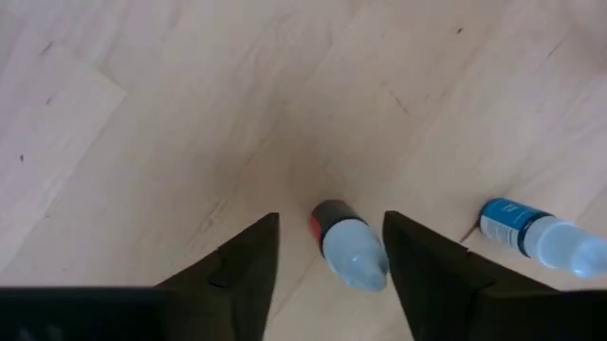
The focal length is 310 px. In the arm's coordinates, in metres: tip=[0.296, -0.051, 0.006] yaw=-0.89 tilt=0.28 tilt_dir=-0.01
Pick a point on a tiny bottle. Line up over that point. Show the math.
Tiny bottle: pixel (546, 237)
Spot straight below the gripper: (334, 227)
Offset right in the picture ≈ 0.072 m
Offset up in the picture ≈ -0.003 m
Picture right, in the arm's axes = (cos(yaw), sin(yaw)) = (cos(-0.89), sin(-0.89)) = (0.629, -0.777)
Picture up, in the arm's axes = (-sin(yaw), cos(yaw)) = (0.777, 0.629)
Move = offset right × picture right + offset up × picture up = 0.072 × (0.629, -0.777) + (-0.003) × (0.777, 0.629) = (0.043, -0.058) m
Target = tip + move = (0.296, -0.051) + (0.043, -0.058) = (0.339, -0.109) m
Length of the move = √(0.043² + (-0.058)²) = 0.072 m
Lined up already (within 0.02 m)? 0.072 ≥ 0.02, so no
